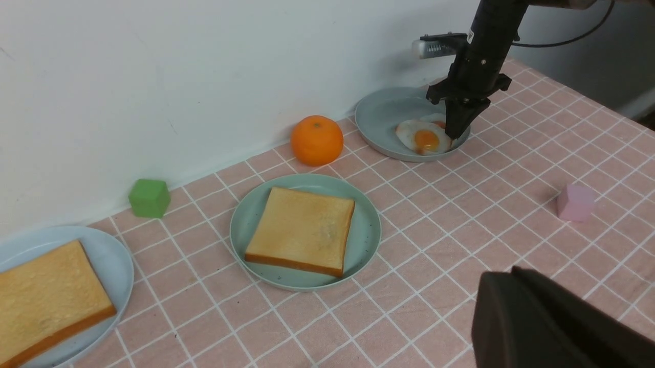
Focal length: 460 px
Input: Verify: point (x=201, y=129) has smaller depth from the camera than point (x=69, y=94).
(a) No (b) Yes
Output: a
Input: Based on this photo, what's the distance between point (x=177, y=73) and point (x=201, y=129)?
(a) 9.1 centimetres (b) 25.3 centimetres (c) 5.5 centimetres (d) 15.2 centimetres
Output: a
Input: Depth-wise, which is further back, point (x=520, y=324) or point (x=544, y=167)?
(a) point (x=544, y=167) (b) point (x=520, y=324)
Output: a
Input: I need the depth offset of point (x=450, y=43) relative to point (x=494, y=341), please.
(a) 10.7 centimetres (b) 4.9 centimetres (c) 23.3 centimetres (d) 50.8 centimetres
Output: d
